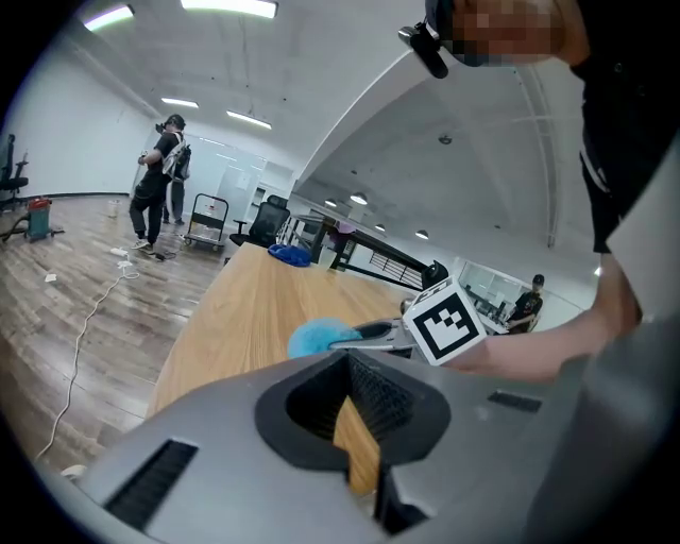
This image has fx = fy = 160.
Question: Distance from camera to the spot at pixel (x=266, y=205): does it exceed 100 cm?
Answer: yes

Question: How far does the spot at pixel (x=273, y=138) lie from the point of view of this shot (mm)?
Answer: 3605 mm

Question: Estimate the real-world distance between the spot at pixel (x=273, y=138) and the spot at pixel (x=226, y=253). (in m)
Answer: 3.765 m

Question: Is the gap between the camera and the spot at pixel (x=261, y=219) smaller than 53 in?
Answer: no

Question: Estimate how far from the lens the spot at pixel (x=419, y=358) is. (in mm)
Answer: 161 mm

